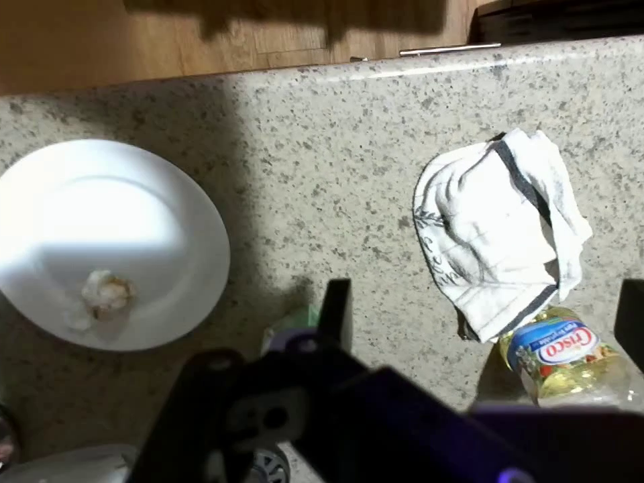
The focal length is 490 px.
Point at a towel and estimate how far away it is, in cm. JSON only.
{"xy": [504, 232], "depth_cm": 50.0}
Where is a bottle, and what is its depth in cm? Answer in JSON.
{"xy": [573, 371], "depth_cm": 49.3}
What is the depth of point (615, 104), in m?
0.52
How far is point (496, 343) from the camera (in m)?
0.61
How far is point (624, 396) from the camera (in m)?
0.47
